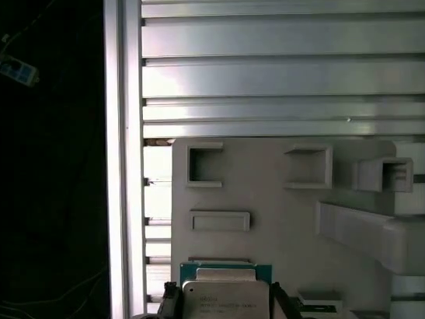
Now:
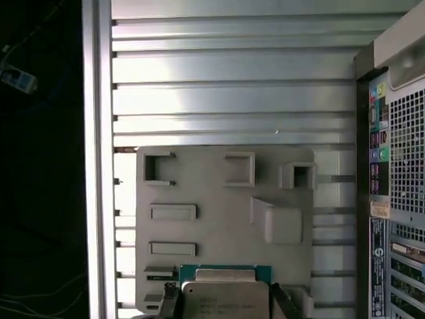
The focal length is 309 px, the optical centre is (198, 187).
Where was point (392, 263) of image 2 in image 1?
out of view
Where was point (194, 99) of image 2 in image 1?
[245, 78]
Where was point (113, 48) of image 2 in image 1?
[143, 14]
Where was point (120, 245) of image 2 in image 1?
[150, 261]
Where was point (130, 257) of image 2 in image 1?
[164, 277]
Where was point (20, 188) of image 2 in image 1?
[21, 188]
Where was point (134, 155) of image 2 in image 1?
[169, 149]
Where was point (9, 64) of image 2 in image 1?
[9, 55]
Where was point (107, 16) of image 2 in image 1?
out of view
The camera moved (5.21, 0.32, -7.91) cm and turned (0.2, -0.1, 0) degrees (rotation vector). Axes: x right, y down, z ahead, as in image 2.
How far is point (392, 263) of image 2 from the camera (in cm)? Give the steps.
Same point in image 1: out of view, so can't triangulate
Depth by eye ≈ 35.1 cm
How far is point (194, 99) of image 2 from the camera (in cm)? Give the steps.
Same point in image 1: (245, 78)
Lens distortion: small
Corrected for the turn = (245, 78) rotated by (-0.2, 0.1, 0) degrees = (245, 79)
Shift in x = 245 − 194 = 51 px
Pixels from centre = 245 − 198 = 47 px
Depth = (focal length × move right − pixels from centre × move ahead) / shift = (309 × 5.21 − 47 × (-7.91)) / 51 = (1609.89 − (-371.77)) / 51 = 1981.66 / 51 = 38.9 cm
